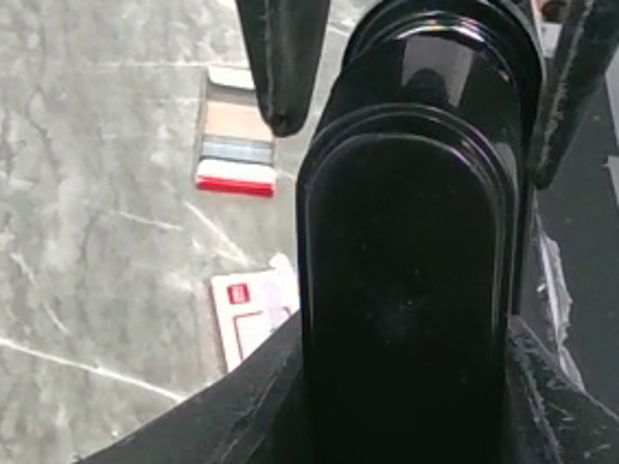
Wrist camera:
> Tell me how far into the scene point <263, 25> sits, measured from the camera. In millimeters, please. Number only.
131
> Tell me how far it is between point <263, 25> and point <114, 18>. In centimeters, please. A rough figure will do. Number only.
37
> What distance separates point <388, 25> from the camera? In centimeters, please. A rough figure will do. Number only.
14
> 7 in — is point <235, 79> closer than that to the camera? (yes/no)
no
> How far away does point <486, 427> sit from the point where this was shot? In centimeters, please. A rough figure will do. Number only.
12
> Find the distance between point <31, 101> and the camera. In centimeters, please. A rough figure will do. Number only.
45
